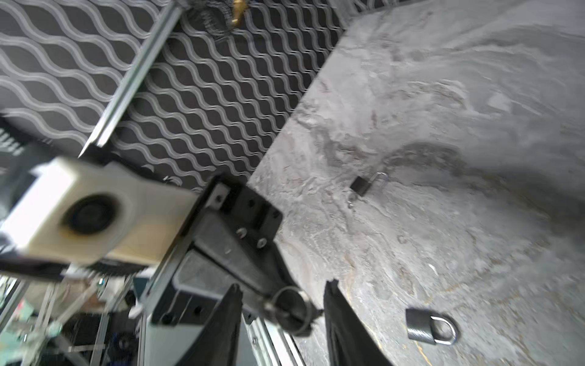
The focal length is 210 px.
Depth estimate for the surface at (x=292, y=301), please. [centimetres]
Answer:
9.9 centimetres
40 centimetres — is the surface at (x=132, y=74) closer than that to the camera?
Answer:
no
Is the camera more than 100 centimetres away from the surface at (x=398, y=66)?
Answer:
no
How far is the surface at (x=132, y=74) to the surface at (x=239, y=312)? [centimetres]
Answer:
57.6 centimetres
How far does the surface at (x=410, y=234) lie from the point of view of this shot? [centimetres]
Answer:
30.8 centimetres
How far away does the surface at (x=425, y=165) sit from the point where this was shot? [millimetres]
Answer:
332 millimetres
